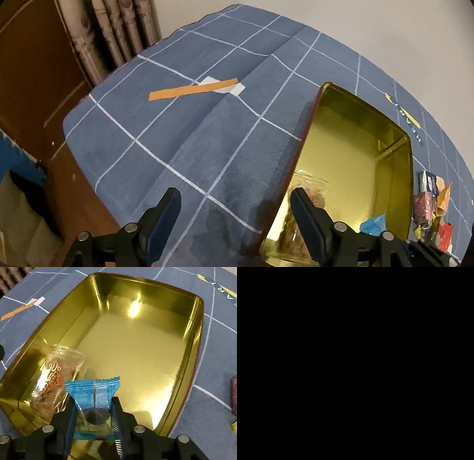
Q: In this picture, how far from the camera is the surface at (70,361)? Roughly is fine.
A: ~7 inches.
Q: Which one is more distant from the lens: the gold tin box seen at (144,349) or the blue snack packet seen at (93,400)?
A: The gold tin box.
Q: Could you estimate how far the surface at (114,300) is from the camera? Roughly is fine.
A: ~9 inches.
